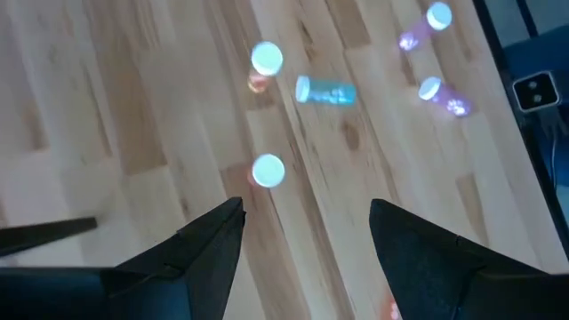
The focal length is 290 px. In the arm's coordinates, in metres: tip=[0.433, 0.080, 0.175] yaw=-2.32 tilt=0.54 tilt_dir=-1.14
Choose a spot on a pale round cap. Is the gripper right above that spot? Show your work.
Pale round cap: at (269, 171)
Where the gripper would land: (255, 208)
Offset right in the picture ≈ 0.004 m
Offset up in the picture ≈ 0.031 m
Picture right, in the arm's axes = (cos(yaw), sin(yaw)) = (cos(-2.32), sin(-2.32)) = (-0.681, -0.732)
Picture up, in the arm's axes = (-sin(yaw), cos(yaw)) = (0.732, -0.681)
Move = offset right × picture right + offset up × picture up = 0.004 × (-0.681, -0.732) + 0.031 × (0.732, -0.681) = (0.020, -0.024) m
Target = tip + move = (0.433, 0.080) + (0.020, -0.024) = (0.453, 0.056) m
Distance to move = √(0.020² + (-0.024)²) = 0.031 m
Lined up (within 0.02 m)? 0.031 ≥ 0.02, so no
